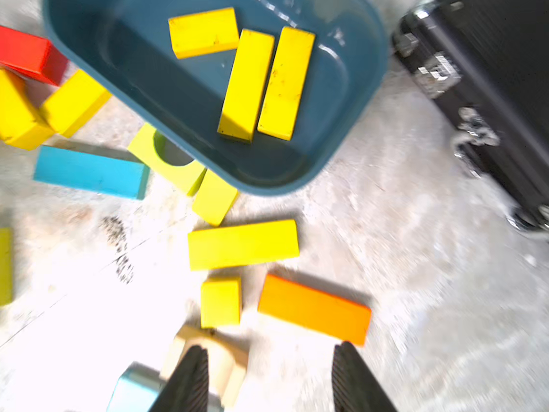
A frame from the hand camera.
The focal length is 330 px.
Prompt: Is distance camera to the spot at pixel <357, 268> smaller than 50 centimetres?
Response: yes

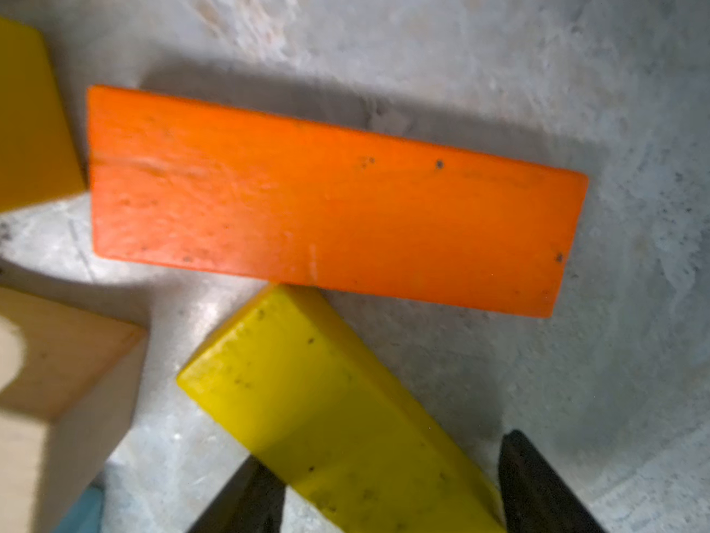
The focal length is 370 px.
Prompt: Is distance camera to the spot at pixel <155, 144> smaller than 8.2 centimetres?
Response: yes

